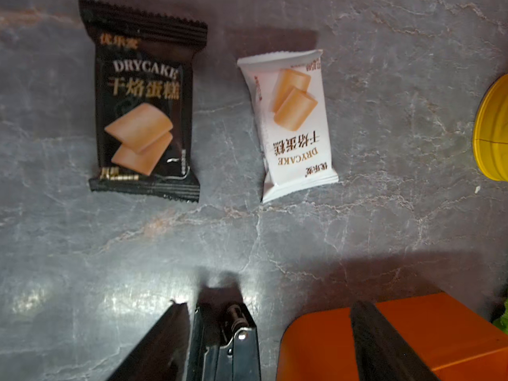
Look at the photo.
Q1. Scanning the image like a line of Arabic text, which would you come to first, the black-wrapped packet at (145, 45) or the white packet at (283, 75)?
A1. The white packet

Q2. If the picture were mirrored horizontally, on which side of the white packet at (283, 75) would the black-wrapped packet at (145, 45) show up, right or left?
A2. Right

